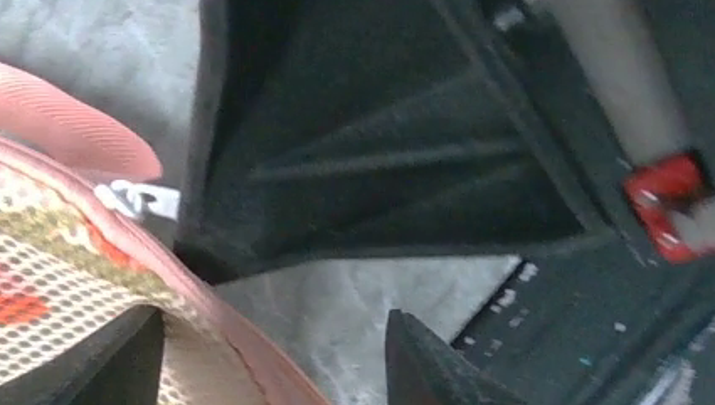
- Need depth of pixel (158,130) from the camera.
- 0.221 metres.
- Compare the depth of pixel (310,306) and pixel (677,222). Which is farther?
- Pixel (310,306).
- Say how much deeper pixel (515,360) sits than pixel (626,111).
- 0.163 metres.
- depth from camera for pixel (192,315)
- 0.138 metres.
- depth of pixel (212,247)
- 0.132 metres.
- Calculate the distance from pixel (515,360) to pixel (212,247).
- 0.141 metres.
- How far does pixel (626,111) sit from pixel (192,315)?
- 0.090 metres.
